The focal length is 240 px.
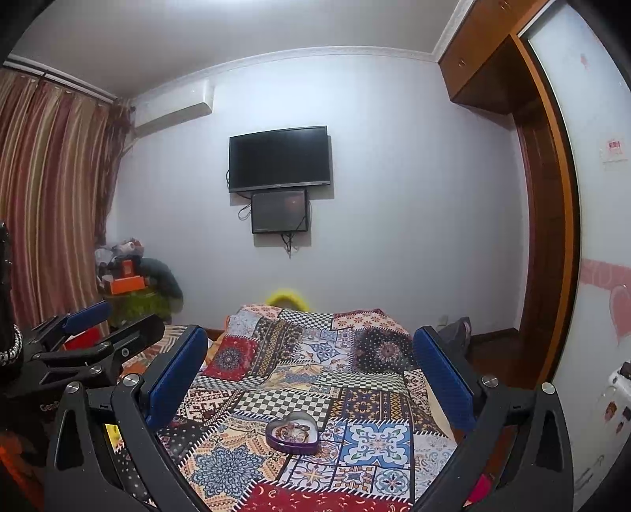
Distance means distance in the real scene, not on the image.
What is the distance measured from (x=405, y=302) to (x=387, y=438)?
1.44 meters

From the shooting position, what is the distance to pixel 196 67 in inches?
61.11

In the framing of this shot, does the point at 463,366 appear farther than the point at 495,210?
No

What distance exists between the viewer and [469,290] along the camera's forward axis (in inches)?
63.19

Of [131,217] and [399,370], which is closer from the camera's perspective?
[399,370]

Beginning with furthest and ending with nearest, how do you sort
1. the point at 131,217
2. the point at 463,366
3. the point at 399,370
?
the point at 131,217 → the point at 399,370 → the point at 463,366

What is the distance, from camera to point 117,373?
85 mm

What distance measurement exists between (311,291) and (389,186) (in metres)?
0.94

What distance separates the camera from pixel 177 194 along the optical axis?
1.78 m

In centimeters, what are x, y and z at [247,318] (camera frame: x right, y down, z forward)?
(-24.5, 24.1, 96.9)

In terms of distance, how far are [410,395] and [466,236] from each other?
4.853 feet

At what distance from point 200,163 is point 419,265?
1866 millimetres

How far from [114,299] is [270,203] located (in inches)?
56.02

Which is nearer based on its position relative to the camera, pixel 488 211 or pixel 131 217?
pixel 488 211

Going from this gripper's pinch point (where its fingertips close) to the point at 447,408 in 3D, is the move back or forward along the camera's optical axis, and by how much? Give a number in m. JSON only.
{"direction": "back", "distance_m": 0.061}

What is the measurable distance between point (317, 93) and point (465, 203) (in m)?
1.41

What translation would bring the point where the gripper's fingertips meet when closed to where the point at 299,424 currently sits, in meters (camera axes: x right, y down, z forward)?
(-0.017, 0.283, 0.268)

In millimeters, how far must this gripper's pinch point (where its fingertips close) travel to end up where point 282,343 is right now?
803

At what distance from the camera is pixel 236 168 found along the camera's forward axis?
1.63 metres

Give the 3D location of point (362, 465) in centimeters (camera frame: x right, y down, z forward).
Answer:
(9.2, 34.0, 28.9)

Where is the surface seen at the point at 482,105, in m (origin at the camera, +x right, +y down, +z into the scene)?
(1.489, -1.313, 1.338)

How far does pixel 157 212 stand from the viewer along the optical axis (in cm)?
181.8

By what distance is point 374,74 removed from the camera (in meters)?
1.48

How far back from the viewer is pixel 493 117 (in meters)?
1.39

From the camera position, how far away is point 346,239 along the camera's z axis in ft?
5.49

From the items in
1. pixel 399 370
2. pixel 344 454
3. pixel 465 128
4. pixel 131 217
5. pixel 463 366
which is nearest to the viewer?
pixel 463 366

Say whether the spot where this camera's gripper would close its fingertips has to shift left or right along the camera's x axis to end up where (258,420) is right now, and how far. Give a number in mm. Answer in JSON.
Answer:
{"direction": "left", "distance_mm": 104}
